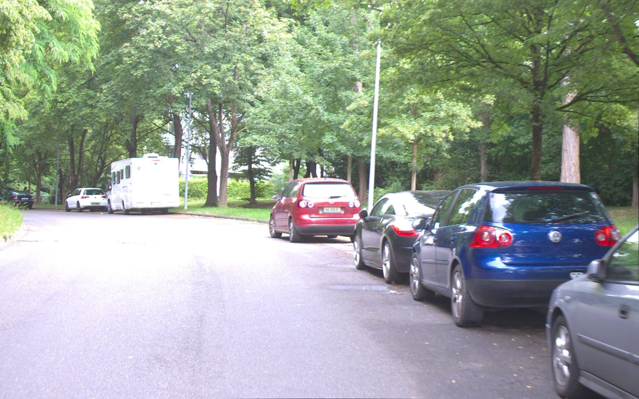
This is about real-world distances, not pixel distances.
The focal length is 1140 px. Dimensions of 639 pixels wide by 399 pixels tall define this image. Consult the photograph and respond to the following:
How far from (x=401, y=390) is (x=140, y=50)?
44684 mm

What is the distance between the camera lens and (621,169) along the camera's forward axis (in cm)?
4017

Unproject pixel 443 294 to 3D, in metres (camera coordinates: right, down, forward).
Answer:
(1.46, 1.14, 13.20)

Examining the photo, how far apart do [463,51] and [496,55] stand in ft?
2.40

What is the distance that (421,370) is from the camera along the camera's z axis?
9.39 meters

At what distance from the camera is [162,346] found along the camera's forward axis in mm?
10607

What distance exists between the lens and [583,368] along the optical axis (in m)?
7.58

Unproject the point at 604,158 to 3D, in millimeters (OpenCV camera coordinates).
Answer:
(10679, -1375, 42385)

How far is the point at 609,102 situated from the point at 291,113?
85.8 feet

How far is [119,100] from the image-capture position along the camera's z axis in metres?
53.5

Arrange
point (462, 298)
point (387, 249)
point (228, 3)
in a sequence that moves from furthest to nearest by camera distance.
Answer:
point (228, 3) → point (387, 249) → point (462, 298)

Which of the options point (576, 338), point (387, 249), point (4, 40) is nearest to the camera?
point (576, 338)

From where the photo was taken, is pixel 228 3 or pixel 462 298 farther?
pixel 228 3

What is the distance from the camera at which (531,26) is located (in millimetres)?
20475

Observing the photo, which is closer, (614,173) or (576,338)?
(576,338)

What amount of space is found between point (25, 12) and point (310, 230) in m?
8.21

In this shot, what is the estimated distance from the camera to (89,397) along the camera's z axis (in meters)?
8.02

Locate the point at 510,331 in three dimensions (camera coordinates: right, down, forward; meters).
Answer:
(1.97, 1.38, 11.65)

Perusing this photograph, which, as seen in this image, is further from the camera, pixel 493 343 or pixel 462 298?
pixel 462 298

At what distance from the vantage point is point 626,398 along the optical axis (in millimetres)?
6767

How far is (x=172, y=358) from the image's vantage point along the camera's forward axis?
387 inches

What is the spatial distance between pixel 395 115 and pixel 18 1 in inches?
441

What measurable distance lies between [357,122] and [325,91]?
568 centimetres
